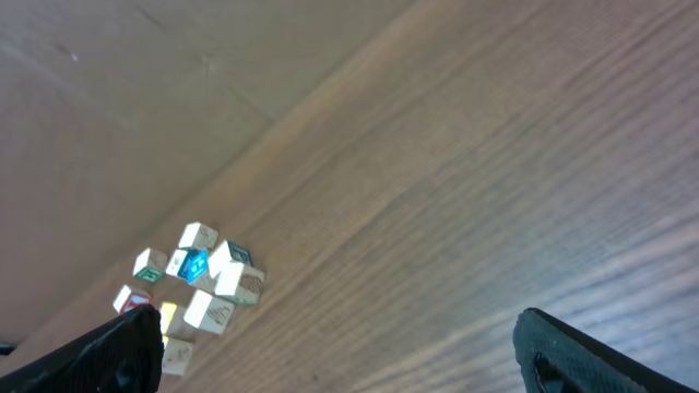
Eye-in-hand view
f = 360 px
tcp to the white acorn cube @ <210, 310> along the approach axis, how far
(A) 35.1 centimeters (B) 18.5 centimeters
(B)
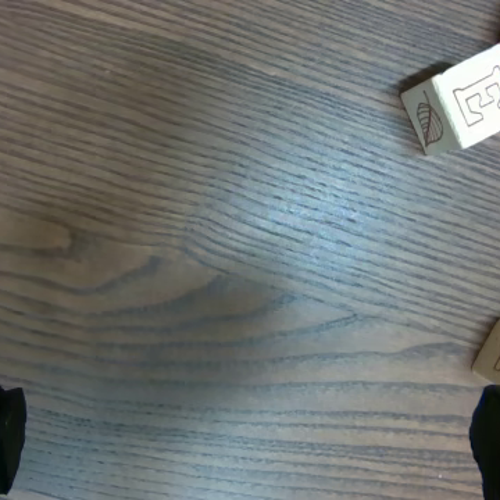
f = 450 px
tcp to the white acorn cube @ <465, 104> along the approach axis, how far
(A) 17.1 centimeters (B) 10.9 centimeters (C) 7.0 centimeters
(B)
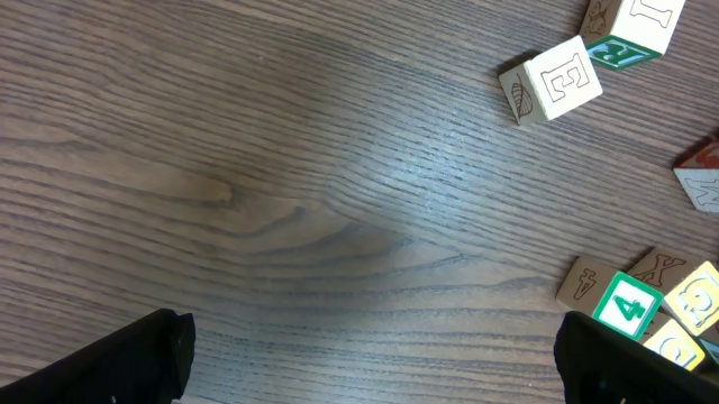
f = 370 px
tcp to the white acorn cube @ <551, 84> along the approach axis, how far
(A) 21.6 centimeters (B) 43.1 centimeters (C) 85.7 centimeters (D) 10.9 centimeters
(D)
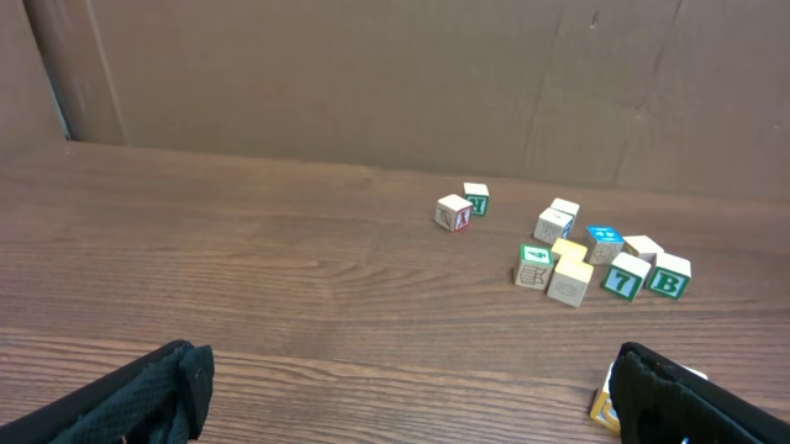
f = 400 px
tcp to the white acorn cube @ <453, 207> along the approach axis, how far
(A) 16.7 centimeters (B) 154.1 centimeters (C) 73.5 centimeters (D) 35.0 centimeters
(D)
